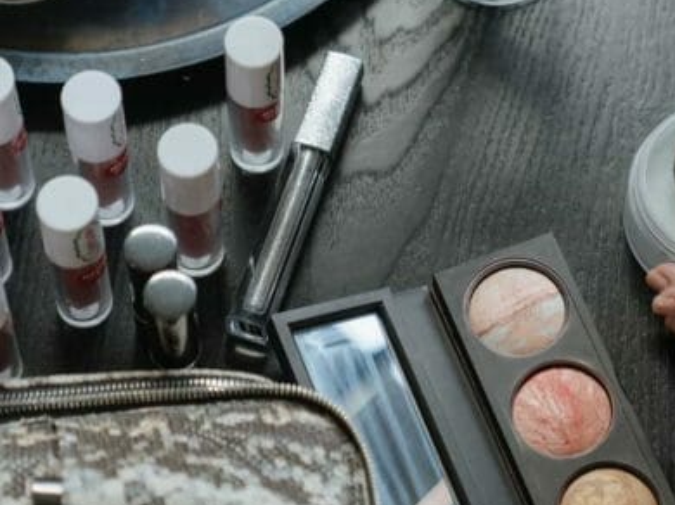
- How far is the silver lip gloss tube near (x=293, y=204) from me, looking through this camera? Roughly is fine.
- Estimated at 104 centimetres.
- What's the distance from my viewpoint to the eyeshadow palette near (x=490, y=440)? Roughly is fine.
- Estimated at 101 centimetres.
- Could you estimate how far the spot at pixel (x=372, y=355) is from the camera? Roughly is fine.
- About 101 centimetres.
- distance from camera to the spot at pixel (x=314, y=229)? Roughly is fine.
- Close to 105 centimetres.
